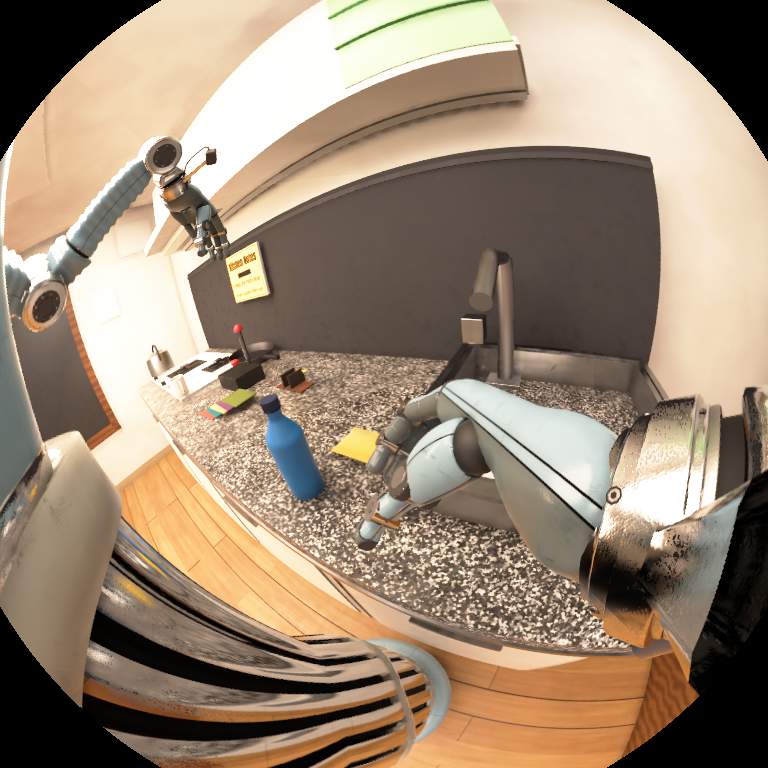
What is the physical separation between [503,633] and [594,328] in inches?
30.18

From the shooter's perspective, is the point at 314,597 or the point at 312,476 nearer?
the point at 312,476

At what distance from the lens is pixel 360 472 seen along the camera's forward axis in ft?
1.686

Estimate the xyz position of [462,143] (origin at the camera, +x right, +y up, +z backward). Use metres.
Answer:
(0.249, 0.764, -0.580)

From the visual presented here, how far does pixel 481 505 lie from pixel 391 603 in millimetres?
202

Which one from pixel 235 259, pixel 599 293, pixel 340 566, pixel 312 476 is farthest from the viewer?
pixel 235 259

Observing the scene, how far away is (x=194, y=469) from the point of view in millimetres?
1119

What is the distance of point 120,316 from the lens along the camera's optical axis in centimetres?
160.2

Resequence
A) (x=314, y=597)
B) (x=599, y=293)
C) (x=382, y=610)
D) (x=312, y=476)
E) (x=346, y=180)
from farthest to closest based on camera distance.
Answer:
(x=314, y=597) → (x=346, y=180) → (x=599, y=293) → (x=382, y=610) → (x=312, y=476)

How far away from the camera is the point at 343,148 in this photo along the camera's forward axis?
0.758 m

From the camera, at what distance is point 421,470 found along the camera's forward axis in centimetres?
11.4

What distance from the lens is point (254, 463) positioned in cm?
57.8

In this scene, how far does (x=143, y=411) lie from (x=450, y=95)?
10.553 feet

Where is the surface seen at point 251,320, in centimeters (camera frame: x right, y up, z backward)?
(-78.7, 37.7, -142.5)

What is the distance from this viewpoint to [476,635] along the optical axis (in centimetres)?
23.3

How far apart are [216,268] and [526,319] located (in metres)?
1.758

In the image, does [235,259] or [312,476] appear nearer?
[312,476]

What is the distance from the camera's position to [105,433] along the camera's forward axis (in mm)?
1532

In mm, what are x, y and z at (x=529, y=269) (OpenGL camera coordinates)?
(410, 323, -630)

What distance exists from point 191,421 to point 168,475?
184.3cm

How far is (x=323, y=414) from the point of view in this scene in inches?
28.91

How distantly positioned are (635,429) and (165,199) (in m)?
0.588
